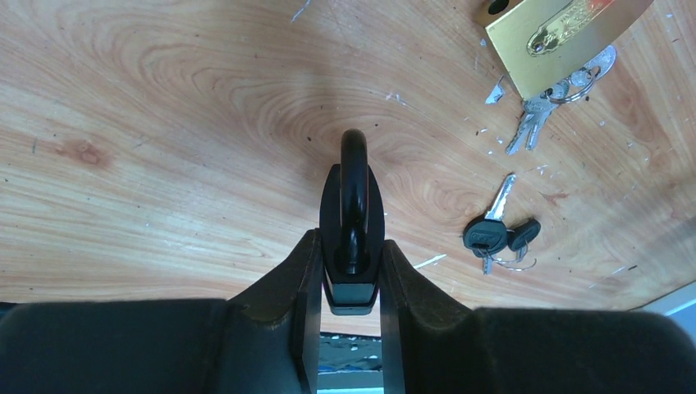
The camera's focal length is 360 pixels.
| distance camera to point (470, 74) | 15.1 cm. |
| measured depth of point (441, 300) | 8.3 cm. |
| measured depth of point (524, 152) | 19.7 cm. |
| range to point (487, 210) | 23.0 cm. |
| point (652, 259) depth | 38.0 cm. |
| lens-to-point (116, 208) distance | 15.6 cm. |
